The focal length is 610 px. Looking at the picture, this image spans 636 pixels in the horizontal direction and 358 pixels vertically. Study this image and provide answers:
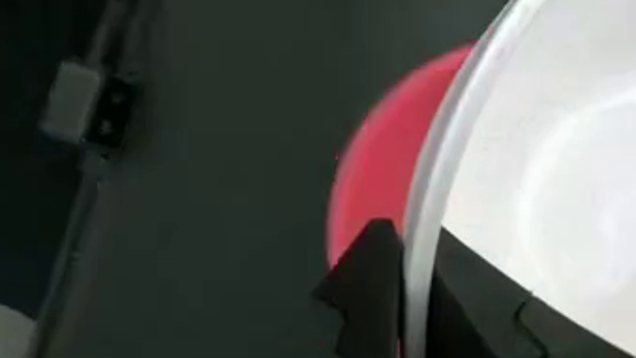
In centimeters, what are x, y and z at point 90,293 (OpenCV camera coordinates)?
(-13.6, 6.8, 37.4)

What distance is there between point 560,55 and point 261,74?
0.268m

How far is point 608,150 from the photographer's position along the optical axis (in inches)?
5.01

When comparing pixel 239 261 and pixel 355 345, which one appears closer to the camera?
pixel 355 345

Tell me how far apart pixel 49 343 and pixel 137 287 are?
0.065 m

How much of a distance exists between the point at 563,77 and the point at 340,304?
0.243 feet

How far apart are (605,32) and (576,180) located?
0.105 ft

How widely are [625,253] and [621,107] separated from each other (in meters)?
0.032

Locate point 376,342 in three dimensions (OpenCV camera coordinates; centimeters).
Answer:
(0.6, 1.7, 6.3)

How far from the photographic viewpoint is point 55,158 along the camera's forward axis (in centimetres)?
61.6

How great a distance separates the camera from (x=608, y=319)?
132 mm

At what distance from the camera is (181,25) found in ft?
1.232

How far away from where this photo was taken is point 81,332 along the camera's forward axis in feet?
1.226

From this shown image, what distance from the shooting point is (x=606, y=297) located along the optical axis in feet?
0.432

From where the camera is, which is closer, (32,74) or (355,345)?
(355,345)

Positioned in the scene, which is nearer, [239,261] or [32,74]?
[239,261]

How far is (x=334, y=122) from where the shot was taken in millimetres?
358

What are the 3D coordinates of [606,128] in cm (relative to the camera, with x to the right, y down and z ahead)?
(6.2, -1.1, 12.6)

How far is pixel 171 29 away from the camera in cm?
37.6

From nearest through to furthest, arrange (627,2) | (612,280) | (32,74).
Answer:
(627,2) < (612,280) < (32,74)

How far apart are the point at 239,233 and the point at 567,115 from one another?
26.3 centimetres

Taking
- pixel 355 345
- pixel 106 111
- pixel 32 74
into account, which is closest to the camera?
pixel 355 345

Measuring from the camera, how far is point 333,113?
1.177ft
